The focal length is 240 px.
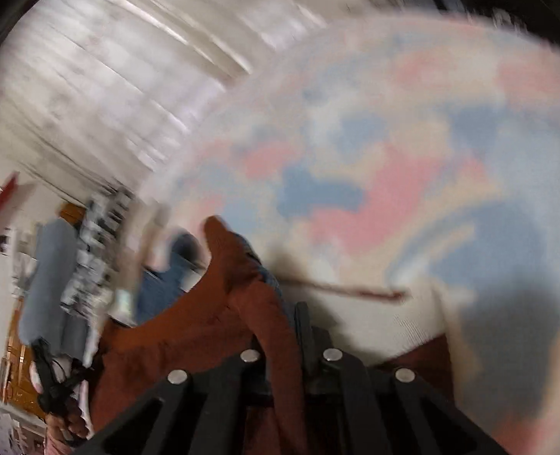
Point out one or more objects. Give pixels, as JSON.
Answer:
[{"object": "cream band", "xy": [396, 320]}]

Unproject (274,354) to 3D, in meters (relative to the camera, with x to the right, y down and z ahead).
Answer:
(-0.003, 0.048, 0.080)

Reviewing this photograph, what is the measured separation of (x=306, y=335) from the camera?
93 millimetres

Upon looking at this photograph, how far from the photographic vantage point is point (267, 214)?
0.23 metres

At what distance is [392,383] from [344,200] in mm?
137

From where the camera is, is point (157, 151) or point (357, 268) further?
point (157, 151)

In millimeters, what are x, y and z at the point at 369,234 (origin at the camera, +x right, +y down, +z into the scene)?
(58, 4, 146)

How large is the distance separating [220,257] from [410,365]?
131 millimetres

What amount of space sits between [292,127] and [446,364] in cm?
31.0

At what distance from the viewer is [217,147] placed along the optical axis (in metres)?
0.50

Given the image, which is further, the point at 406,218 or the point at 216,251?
the point at 216,251

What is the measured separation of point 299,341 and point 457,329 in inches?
3.04

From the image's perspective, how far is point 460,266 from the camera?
0.312 feet

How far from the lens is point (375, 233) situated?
0.470ft

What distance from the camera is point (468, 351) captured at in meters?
0.07

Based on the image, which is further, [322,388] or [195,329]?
[195,329]

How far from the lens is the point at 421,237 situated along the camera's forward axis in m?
0.12

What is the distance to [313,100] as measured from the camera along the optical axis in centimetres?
30.9
